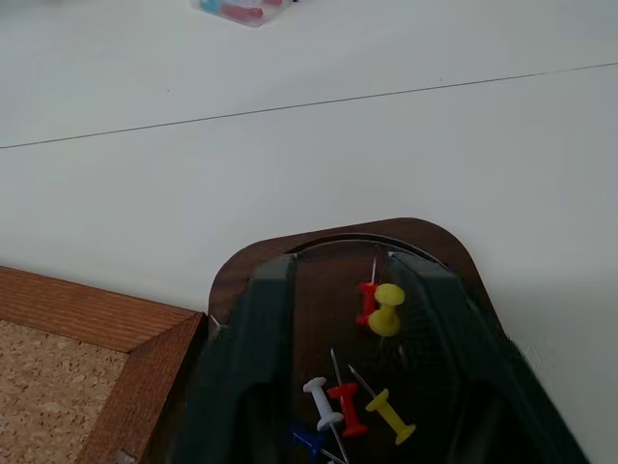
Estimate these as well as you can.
The estimated distance from the point at [325, 253] to the tray at [439, 243] is 4.3 cm.
The distance between the lens and the tray at [439, 243] is 14.2 cm.
The point at [440, 238] and the point at [429, 324] sit about 8.0 cm from each other.
Of the point at [327, 238] and the point at [417, 90], the one with the larger depth is the point at [417, 90].
The estimated depth of the point at [429, 324] from the camera is 7.0 cm.
Along the camera's viewing axis, the point at [536, 387] is 6.0 cm out.
The z-distance from the camera to the point at [325, 253] is 14.1 cm.
